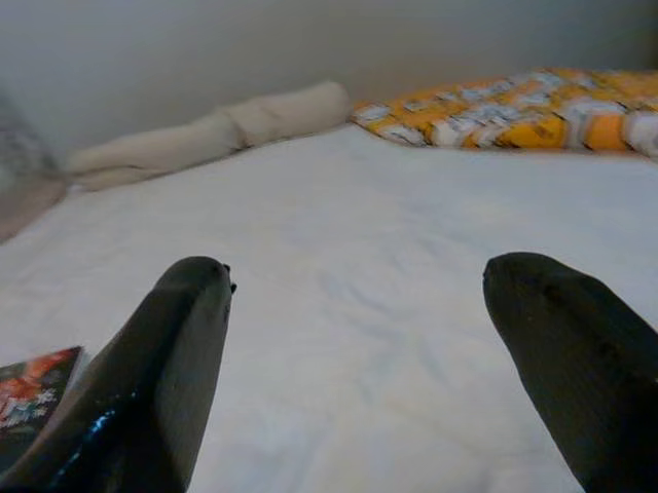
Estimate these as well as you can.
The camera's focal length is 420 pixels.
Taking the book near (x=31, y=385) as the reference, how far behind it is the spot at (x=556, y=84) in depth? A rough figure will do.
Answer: ~723mm
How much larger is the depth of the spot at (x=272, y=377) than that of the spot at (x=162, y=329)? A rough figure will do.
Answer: ~262mm
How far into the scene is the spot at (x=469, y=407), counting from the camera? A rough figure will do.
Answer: ~281mm
